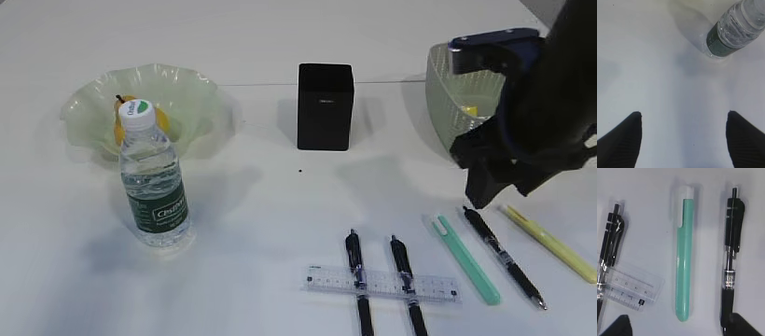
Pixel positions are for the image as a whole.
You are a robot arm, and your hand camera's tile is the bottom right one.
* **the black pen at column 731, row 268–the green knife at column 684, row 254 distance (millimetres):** 46
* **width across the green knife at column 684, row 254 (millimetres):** 15
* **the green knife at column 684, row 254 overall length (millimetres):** 128
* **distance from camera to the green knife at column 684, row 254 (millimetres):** 226
